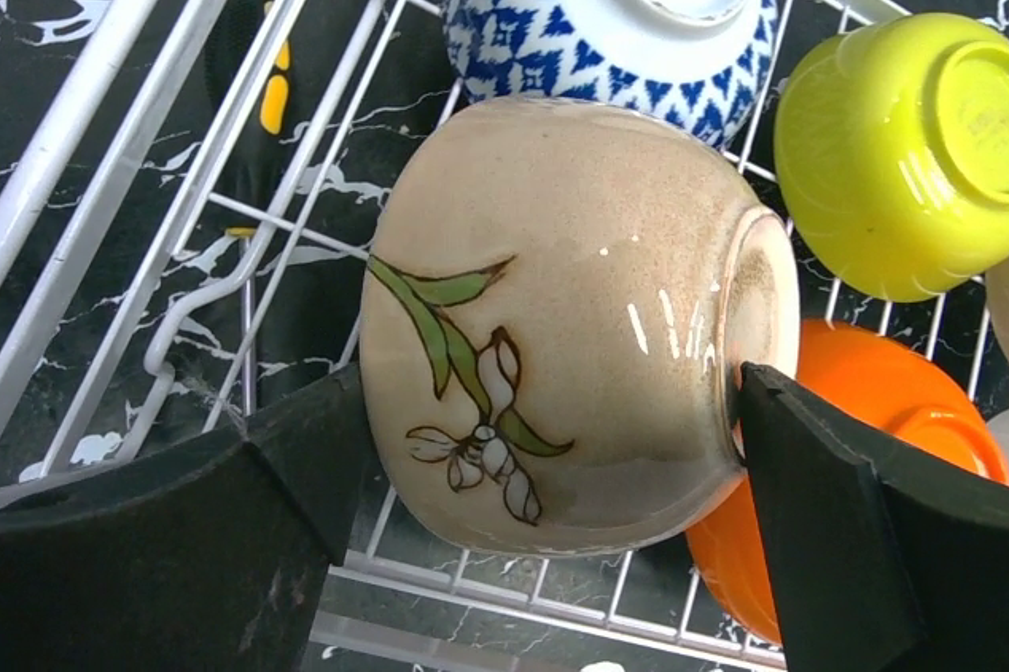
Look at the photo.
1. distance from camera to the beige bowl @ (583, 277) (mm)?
I'd estimate 122 mm.
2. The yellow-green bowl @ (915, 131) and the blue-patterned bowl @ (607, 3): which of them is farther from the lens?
the yellow-green bowl
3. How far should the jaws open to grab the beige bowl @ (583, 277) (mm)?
About 92 mm.
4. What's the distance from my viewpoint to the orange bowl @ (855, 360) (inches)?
Estimated at 8.7 in.
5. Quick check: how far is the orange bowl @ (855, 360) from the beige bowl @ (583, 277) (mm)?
Approximately 133 mm.
